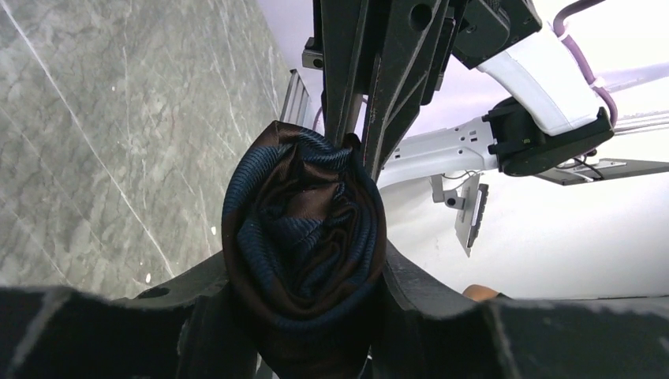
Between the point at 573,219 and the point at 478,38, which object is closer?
the point at 478,38

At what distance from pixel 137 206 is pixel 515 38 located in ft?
1.124

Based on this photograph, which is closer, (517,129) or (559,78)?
(559,78)

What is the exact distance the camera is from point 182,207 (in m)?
0.362

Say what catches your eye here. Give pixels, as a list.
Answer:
- rolled tie (304, 244)

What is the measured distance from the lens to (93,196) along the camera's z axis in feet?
0.883

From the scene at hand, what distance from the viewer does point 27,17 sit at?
0.789ft

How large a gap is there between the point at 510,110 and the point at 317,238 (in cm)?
38.6

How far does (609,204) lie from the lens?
133.0 cm

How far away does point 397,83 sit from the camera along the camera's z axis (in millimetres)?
134

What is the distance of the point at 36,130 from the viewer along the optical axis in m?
0.236

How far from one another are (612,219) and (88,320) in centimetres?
179.5

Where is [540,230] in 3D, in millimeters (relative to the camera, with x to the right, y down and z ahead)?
(907, 172, 1479)

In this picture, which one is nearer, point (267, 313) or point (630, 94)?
point (267, 313)

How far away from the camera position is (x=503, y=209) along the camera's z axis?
1.396 meters

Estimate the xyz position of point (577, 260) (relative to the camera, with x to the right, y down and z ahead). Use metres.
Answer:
(1.174, 0.329, 1.620)

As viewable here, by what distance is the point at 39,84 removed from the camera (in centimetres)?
24.1

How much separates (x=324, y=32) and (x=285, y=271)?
0.308 ft
